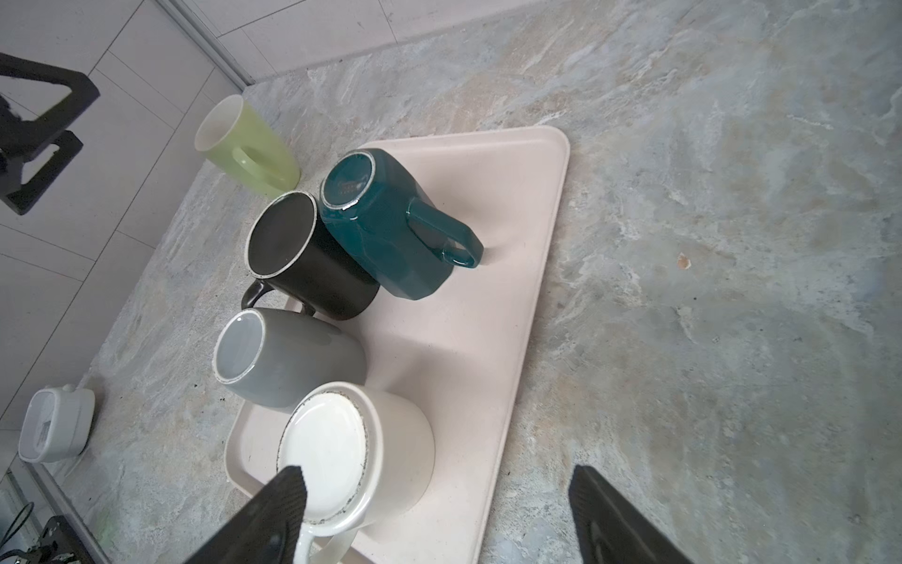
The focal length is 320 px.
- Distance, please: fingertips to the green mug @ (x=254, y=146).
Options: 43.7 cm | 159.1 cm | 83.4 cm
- 43.7 cm
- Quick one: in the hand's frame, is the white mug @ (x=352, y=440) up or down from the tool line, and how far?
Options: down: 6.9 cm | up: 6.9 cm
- down: 6.9 cm
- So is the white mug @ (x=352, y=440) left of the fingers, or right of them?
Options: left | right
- left
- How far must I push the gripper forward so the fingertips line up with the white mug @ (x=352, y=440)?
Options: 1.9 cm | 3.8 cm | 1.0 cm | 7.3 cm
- 7.3 cm
